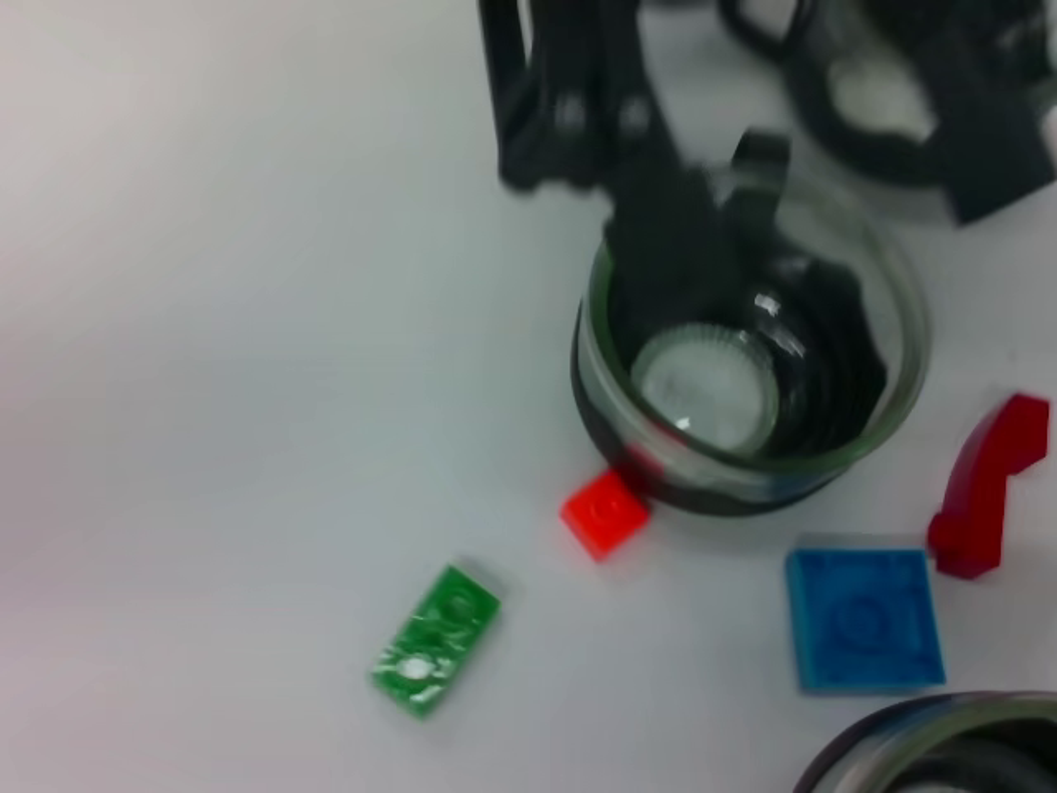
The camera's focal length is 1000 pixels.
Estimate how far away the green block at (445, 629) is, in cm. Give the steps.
Physical span ≈ 3.2 cm
Endpoints: (394, 697), (479, 585)
Span in pixels = √((479 − 394)² + (697 − 585)²) = 141 px
Distance = focal length × physical span ÷ span in pixels = 1000 × 3.2 ÷ 141 = 22.7 cm
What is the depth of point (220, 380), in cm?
26.1
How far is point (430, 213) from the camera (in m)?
0.28
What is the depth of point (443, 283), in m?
0.28
